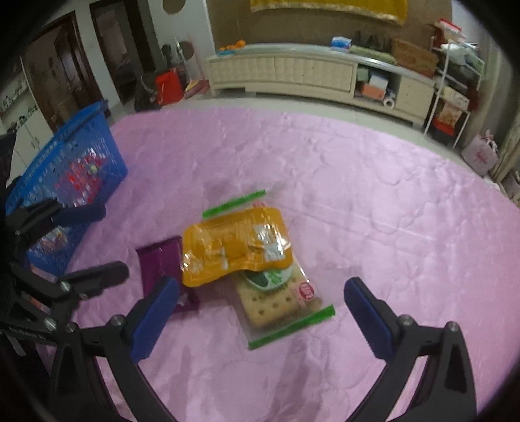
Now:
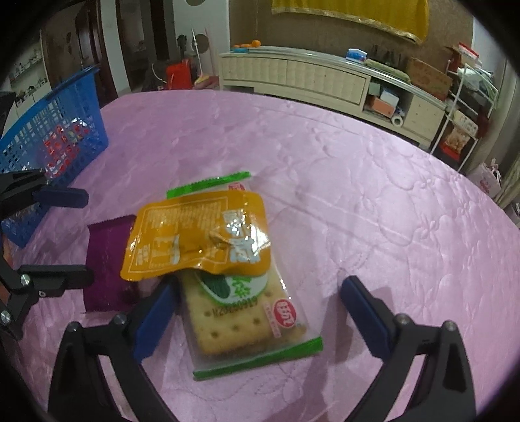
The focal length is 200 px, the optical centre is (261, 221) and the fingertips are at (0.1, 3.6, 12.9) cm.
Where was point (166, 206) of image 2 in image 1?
[207, 227]
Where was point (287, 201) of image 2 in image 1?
[297, 209]
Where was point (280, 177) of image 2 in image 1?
[289, 190]
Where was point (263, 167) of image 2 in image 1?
[275, 182]
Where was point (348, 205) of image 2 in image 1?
[344, 207]
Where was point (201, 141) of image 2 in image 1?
[218, 163]
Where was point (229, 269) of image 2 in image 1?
[265, 266]
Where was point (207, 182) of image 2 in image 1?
[233, 202]
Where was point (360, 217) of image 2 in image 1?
[354, 215]
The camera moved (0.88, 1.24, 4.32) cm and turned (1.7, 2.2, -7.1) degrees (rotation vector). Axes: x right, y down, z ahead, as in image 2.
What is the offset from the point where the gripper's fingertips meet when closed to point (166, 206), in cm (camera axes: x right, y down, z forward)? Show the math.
Match in image 1: (207, 227)
Lens distortion: too large to triangulate
Estimated depth ≈ 11.5 cm
Right of the camera ≈ -5.9 cm
Down from the camera ≈ -0.9 cm
From the fingertips = (right, down, depth) - fingertips = (-5.9, -0.9, 11.5) - (0.1, 3.6, 12.9) = (-6.0, -4.5, -1.4) cm
Between the fingers? no
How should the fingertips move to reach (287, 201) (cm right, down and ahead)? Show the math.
Match in image 1: (297, 209)
Lens distortion: small
Corrected for the turn = (297, 209) rotated by (-1.7, -2.2, 7.1) degrees = (290, 219)
Shift in y = 219 - 201 = 18 px
Pixels from centre = 219 - 221 = -2 px
Depth = (focal length * move down - pixels from centre * move ahead) / shift = (200 * 1.24 - (-2) * 4.32) / 18 = (248 - (-8.64)) / 18 = 256.64 / 18 = 14.3 cm
Right of the camera = (x - centre x) * depth / focal length = (287 - 261) * 14.3 / 200 = 1.9 cm
Down from the camera = (y - centre y) * depth / focal length = (201 - 221) * 14.3 / 200 = -1.4 cm
From the fingertips = (right, down, depth) - fingertips = (1.9, -1.4, 14.3) - (0.1, 3.6, 12.9) = (1.8, -5.0, 1.4) cm
Between the fingers? no
